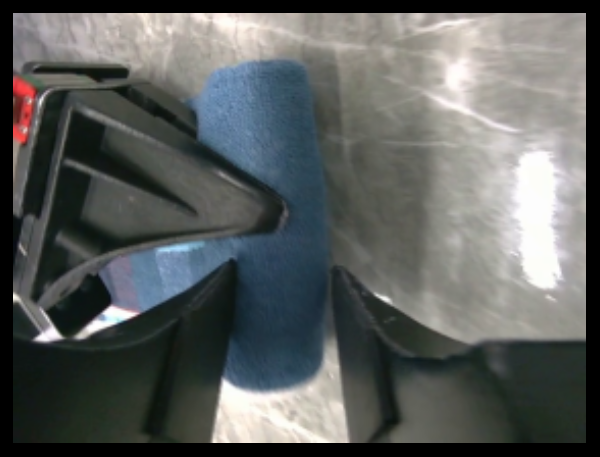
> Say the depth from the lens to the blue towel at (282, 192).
128 millimeters
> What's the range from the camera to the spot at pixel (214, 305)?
110 millimeters
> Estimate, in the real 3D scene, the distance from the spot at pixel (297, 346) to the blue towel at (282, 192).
62 millimeters
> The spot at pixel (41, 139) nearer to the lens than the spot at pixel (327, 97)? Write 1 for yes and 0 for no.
1
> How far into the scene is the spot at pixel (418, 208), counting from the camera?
145 millimeters
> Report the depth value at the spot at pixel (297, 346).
140 millimeters
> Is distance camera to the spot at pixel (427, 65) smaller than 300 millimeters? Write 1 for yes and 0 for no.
1
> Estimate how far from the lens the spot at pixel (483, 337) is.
148 millimeters
